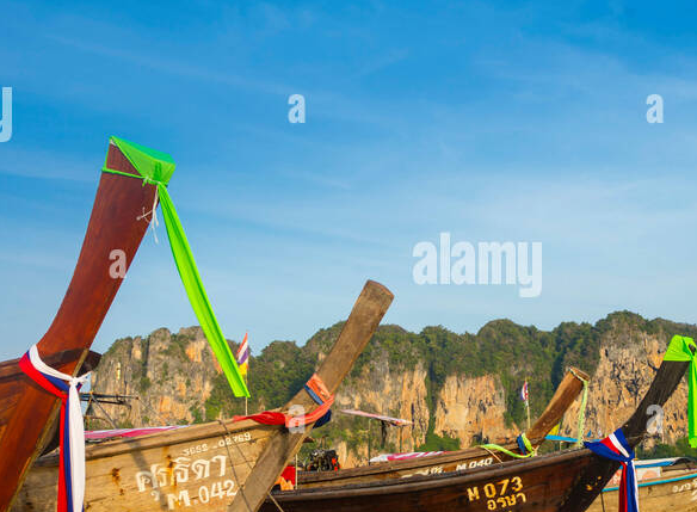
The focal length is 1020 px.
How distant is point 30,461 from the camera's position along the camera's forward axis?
33.1 feet

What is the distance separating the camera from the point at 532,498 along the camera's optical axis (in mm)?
14168

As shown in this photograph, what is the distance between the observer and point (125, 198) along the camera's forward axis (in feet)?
34.0

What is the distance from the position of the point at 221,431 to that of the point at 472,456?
613 centimetres

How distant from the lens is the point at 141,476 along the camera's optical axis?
13.1 meters

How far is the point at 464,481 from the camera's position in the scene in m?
14.2

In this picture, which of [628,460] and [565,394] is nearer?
[628,460]

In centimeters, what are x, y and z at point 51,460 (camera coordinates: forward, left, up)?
(1466, 408, -286)

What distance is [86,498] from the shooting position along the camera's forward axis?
1336 cm

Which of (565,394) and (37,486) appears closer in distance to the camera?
(37,486)

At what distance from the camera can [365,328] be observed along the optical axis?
13160mm

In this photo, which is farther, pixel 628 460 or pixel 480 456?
pixel 480 456

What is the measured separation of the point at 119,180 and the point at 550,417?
11400mm

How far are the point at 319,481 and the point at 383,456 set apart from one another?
7706 mm

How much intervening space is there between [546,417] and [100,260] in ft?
36.3

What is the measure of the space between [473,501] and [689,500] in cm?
1295

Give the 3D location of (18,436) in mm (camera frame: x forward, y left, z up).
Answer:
(9917, 3053, -1702)

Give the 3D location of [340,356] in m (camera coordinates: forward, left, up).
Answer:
(13.19, 0.08, -1.30)

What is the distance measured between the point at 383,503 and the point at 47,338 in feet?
20.6

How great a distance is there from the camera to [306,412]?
42.5ft

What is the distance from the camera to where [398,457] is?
20908 mm
